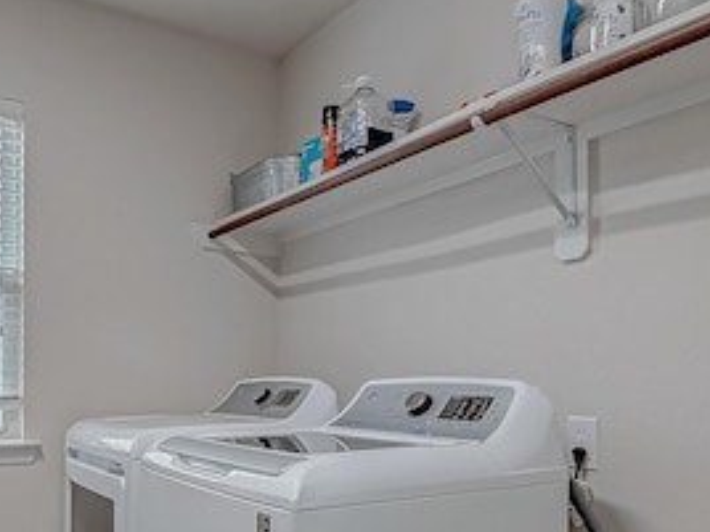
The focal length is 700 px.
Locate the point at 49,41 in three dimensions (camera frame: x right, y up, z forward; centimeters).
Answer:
(-110, 78, 255)

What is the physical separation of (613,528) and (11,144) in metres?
2.24

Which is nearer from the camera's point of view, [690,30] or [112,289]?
[690,30]

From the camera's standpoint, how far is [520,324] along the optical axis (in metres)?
1.88

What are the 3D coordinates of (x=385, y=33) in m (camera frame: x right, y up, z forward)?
(0.09, 0.77, 2.56)

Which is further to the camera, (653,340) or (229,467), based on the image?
(653,340)

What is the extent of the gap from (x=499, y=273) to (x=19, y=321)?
5.28ft

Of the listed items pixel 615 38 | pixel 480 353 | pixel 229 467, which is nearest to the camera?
pixel 229 467

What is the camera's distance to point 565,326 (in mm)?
1771

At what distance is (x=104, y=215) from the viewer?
8.40 feet

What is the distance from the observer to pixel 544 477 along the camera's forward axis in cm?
139

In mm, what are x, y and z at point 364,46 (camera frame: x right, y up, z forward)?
(15, 751, 2650)

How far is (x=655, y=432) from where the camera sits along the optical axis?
1558mm

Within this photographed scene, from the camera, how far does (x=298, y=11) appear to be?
2.79m

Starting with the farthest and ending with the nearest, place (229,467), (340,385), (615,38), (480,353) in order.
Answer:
(340,385)
(480,353)
(615,38)
(229,467)

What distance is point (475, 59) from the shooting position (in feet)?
7.13

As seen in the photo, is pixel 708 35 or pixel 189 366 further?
pixel 189 366

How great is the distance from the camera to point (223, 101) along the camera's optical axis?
2955 mm

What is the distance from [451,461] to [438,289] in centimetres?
95

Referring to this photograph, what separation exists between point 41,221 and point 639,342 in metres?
1.95

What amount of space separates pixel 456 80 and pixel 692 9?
957 mm

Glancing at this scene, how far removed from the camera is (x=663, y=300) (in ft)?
5.22

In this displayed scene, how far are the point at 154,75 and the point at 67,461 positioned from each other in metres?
1.50
